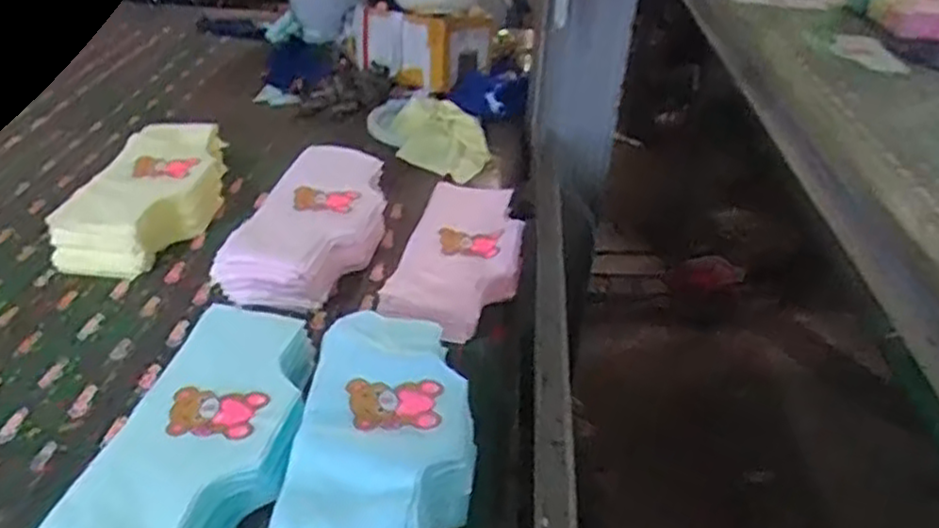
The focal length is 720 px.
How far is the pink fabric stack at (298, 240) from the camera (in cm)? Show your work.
Edge pixels: (371, 155), (239, 305)
True size ≈ 26.3 cm
Apparent size = √((371 - 239)² + (305 - 155)²) = 200 px
Depth = focal length × true size / apparent size = 720 × 26.3 / 200 = 94.7 cm
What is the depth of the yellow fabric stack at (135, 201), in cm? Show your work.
Edge pixels: (62, 273), (217, 124)
True size ≈ 29.3 cm
Apparent size = √((217 - 62)² + (273 - 124)²) = 215 px
Depth = focal length × true size / apparent size = 720 × 29.3 / 215 = 98.1 cm
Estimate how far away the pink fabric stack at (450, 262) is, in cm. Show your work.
Edge pixels: (513, 190), (440, 327)
True size ≈ 19.9 cm
Apparent size = √((513 - 440)² + (327 - 190)²) = 155 px
Depth = focal length × true size / apparent size = 720 × 19.9 / 155 = 92.4 cm
